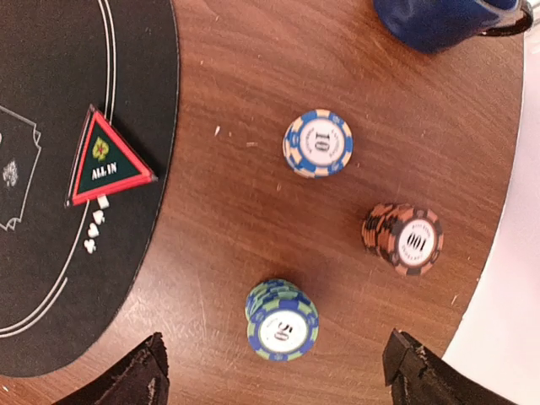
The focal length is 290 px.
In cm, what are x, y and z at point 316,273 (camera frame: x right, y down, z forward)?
(2.9, 4.9, 18.7)

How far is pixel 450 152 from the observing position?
0.638ft

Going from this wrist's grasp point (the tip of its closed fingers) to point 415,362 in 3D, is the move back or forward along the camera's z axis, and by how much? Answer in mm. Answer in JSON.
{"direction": "back", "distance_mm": 21}

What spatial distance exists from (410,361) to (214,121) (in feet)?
0.541

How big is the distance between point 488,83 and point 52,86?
1.200ft

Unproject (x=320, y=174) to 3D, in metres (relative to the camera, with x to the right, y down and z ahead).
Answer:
(0.028, -0.016, 0.170)

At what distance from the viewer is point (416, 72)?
18.9cm

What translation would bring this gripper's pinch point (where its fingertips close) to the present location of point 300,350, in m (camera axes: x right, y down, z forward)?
(0.014, 0.031, 0.056)

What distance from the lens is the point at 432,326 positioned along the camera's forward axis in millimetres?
200

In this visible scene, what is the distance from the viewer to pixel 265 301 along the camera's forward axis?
0.151 meters

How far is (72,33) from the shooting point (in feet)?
0.514

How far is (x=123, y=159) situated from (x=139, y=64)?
67 mm

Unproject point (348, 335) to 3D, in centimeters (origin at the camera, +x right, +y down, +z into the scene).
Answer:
(5.5, 10.0, 19.2)

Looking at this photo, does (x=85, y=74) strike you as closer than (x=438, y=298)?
Yes

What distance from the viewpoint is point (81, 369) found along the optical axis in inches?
6.67

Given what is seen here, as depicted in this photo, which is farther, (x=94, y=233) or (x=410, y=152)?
(x=410, y=152)

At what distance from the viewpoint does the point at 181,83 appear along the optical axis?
0.563 feet

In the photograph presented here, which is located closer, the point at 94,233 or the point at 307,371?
the point at 94,233

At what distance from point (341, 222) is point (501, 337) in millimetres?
192

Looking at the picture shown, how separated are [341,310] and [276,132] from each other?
0.428 feet

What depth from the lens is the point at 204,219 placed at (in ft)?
0.582

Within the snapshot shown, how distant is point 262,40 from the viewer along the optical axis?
17.6cm

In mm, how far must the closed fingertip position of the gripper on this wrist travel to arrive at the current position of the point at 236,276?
93

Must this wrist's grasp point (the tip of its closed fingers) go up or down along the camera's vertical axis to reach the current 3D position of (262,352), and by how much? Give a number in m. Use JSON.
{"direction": "down", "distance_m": 0.031}

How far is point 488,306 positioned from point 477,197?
0.105 meters
